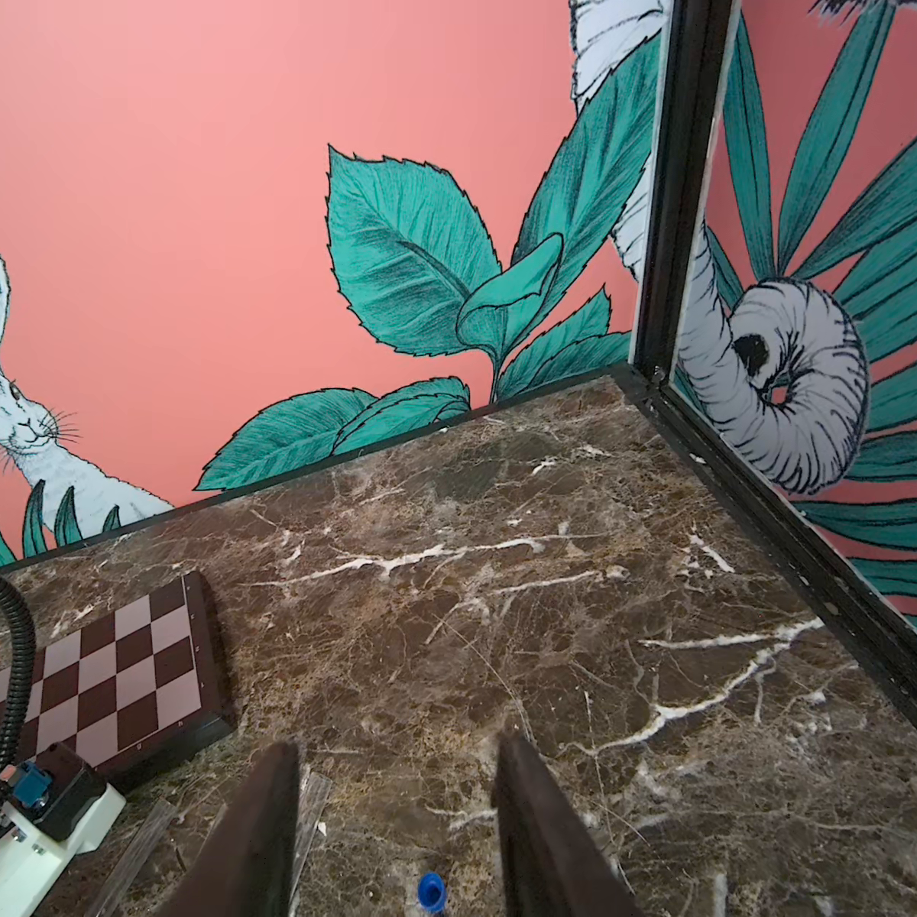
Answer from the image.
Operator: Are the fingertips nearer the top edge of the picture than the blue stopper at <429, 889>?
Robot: yes
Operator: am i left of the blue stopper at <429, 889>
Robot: yes
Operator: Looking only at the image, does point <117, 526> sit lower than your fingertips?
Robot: no
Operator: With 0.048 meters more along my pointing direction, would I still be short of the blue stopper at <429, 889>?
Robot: yes
